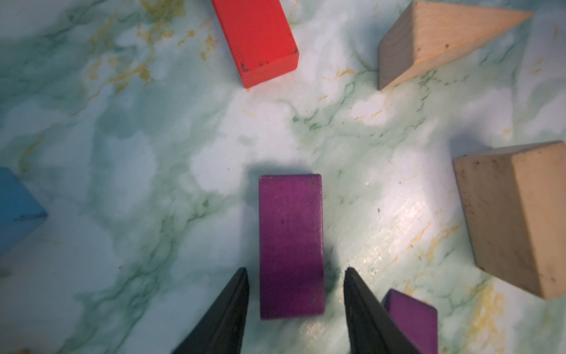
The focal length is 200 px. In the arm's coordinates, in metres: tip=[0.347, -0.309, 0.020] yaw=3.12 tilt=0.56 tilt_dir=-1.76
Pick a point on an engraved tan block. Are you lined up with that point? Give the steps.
Engraved tan block: pixel (511, 181)
Going straight down, the gripper lands at: (292, 277)
Error right in the image ≈ 0.096 m
Error up in the image ≈ 0.042 m
Image right, in the arm's axes = (cos(yaw), sin(yaw)) = (cos(3.12), sin(3.12)) = (-1.000, 0.022)
Image up, in the arm's axes = (-sin(yaw), cos(yaw)) = (-0.022, -1.000)
Move = error right × image right + error up × image up = 0.096 × (-1.000, 0.022) + 0.042 × (-0.022, -1.000) = (-0.097, -0.040) m
Goal = tip + move = (0.347, -0.309) + (-0.097, -0.040) = (0.250, -0.349) m
Distance to move = √((-0.097)² + (-0.040)²) = 0.105 m
Lined up (within 0.02 m)? 0.105 ≥ 0.02, so no
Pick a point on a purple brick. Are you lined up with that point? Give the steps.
Purple brick: pixel (291, 262)
Going straight down, the gripper lands at: (292, 277)
Error right in the image ≈ -0.001 m
Error up in the image ≈ 0.009 m
Image right, in the arm's axes = (cos(yaw), sin(yaw)) = (cos(3.12), sin(3.12)) = (-1.000, 0.022)
Image up, in the arm's axes = (-sin(yaw), cos(yaw)) = (-0.022, -1.000)
Move = error right × image right + error up × image up = -0.001 × (-1.000, 0.022) + 0.009 × (-0.022, -1.000) = (0.001, -0.009) m
Goal = tip + move = (0.347, -0.309) + (0.001, -0.009) = (0.348, -0.318) m
Distance to move = √(0.001² + (-0.009)²) = 0.009 m
Lined up (within 0.02 m)? 0.009 < 0.02, so yes
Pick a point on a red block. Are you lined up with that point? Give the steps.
Red block: pixel (256, 28)
Going straight down, the gripper lands at: (292, 277)
Error right in the image ≈ -0.017 m
Error up in the image ≈ 0.109 m
Image right, in the arm's axes = (cos(yaw), sin(yaw)) = (cos(3.12), sin(3.12)) = (-1.000, 0.022)
Image up, in the arm's axes = (-sin(yaw), cos(yaw)) = (-0.022, -1.000)
Move = error right × image right + error up × image up = -0.017 × (-1.000, 0.022) + 0.109 × (-0.022, -1.000) = (0.015, -0.109) m
Goal = tip + move = (0.347, -0.309) + (0.015, -0.109) = (0.362, -0.418) m
Distance to move = √(0.015² + (-0.109)²) = 0.110 m
Lined up (within 0.02 m)? 0.110 ≥ 0.02, so no
